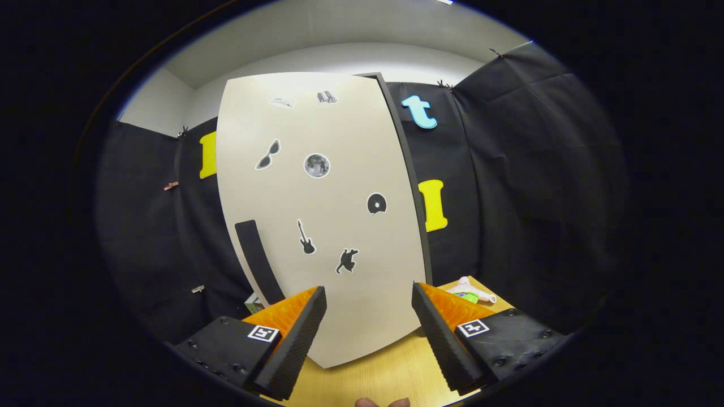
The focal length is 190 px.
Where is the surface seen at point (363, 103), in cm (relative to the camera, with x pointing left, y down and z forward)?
(0.6, -25.0, 31.8)

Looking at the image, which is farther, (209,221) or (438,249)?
(438,249)

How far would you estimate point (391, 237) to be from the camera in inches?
13.33

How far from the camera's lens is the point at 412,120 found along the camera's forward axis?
943 millimetres

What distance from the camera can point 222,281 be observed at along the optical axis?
72.6 cm

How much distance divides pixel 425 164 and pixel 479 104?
601mm

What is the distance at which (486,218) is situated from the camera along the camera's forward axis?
1012mm

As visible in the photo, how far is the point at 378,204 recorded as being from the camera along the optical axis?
0.327 m

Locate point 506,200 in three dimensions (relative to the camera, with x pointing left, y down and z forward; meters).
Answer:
(-0.788, -0.068, 0.830)

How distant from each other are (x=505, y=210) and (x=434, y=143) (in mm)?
616

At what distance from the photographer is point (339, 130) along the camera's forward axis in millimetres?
294

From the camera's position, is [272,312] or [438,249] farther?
[438,249]

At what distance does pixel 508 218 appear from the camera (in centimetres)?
83.6

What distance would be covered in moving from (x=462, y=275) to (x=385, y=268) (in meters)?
1.073

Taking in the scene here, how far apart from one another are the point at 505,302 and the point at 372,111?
842 mm

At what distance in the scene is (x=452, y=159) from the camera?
1.001 m

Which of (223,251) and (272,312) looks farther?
(223,251)

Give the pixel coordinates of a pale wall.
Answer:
(339, 53)
